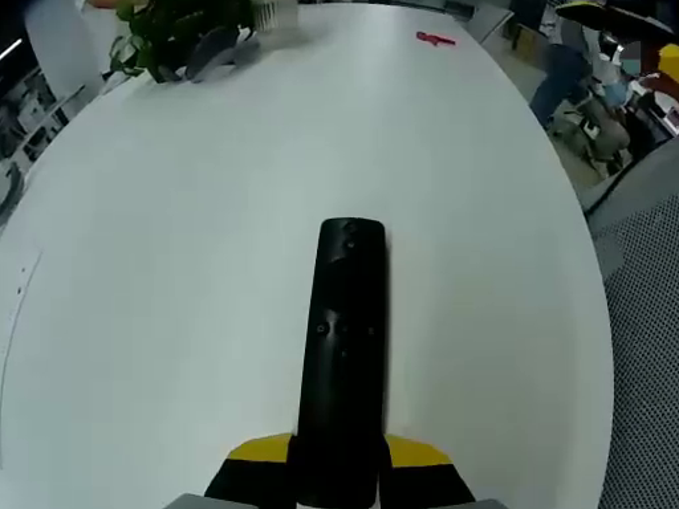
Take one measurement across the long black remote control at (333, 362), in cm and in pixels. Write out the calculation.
True size ≈ 3.6 cm
Edge pixels: (304, 358), (384, 369)
Size in pixels = √((384 - 304)² + (369 - 358)²) = 81 px
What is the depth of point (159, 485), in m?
0.109
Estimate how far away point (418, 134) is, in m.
0.208
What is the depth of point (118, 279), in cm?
16.1
